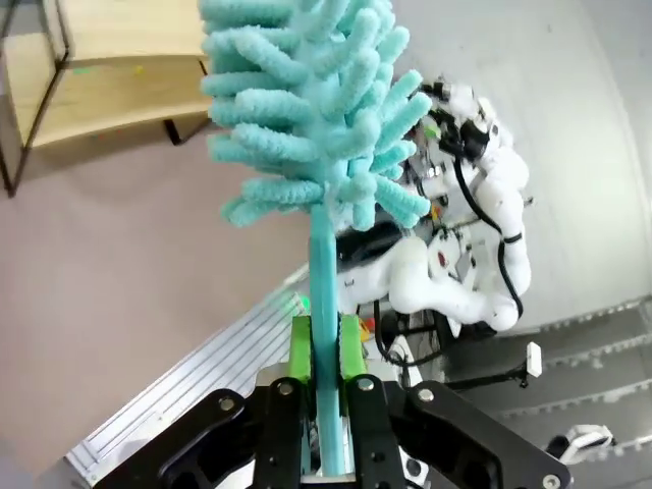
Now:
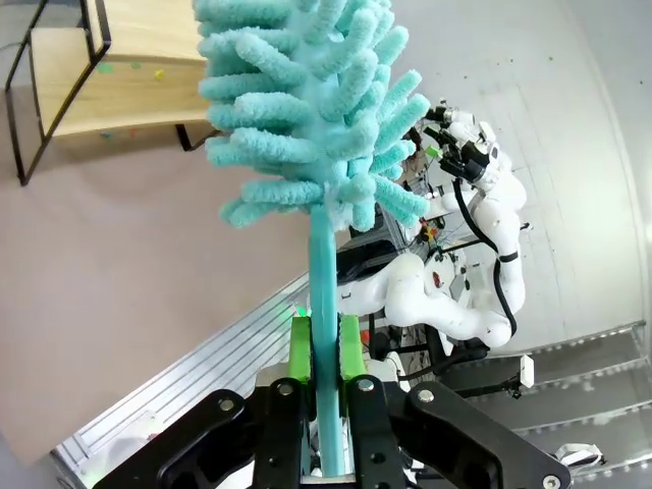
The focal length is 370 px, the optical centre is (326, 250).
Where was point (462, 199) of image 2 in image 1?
[463, 180]
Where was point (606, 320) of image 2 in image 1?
[612, 293]
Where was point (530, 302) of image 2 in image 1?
[536, 278]
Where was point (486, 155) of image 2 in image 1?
[486, 133]
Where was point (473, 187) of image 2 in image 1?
[474, 167]
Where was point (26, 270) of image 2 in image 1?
[19, 283]
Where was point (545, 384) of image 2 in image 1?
[554, 362]
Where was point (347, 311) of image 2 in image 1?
[351, 300]
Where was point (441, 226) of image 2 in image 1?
[445, 204]
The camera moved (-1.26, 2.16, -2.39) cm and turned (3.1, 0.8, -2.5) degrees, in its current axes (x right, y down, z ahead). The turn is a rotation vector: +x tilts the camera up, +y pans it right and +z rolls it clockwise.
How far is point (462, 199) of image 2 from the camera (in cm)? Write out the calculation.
In image 1: (463, 180)
Lens distortion: too large to triangulate
Depth ≈ 95.7 cm
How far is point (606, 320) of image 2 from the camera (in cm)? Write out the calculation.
In image 1: (612, 293)
Lens distortion: too large to triangulate
Depth ≈ 314.7 cm
